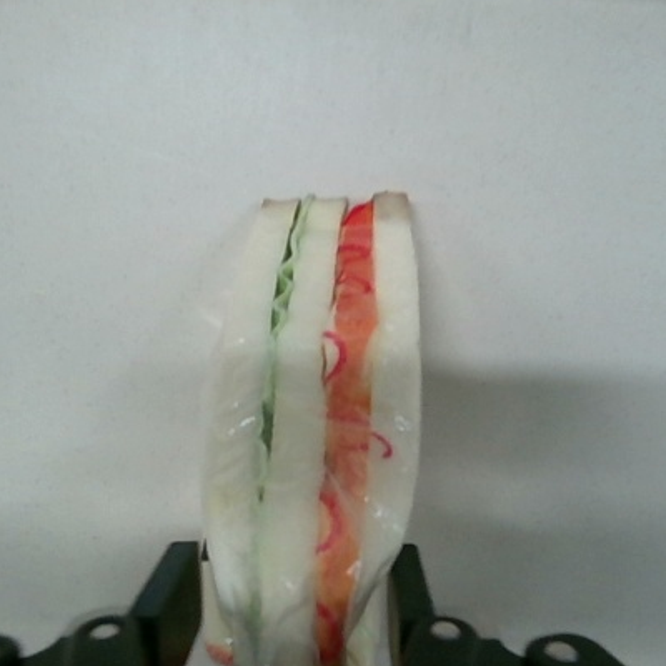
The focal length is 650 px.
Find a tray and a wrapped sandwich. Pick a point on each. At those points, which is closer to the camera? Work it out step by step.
Tray: pixel (641, 208), depth ≈ 20.2 cm
Wrapped sandwich: pixel (313, 425), depth ≈ 14.4 cm
Depths: 14.4 < 20.2
Answer: wrapped sandwich
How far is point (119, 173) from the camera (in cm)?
20.2
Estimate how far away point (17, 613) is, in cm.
22.9
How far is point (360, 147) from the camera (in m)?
0.200
